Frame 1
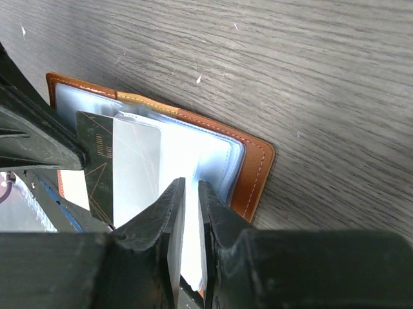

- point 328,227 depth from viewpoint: 11.8 cm
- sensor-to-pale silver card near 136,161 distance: 16.3 cm
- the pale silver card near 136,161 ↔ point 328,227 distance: 10.6 cm
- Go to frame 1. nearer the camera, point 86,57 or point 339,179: point 339,179
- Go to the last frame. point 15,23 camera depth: 31.5 cm
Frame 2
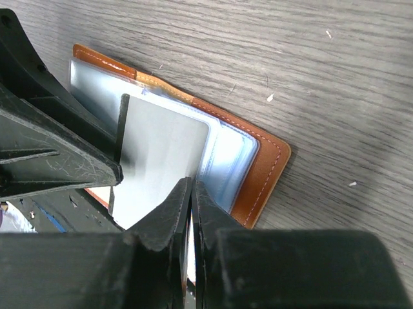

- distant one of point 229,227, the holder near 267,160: the holder near 267,160
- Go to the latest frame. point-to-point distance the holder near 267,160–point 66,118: 12.2 cm
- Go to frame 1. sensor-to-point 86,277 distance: 3.1 cm
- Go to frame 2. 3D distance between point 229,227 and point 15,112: 12.4 cm
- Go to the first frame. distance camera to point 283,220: 13.0 cm
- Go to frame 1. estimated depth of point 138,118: 15.6 cm
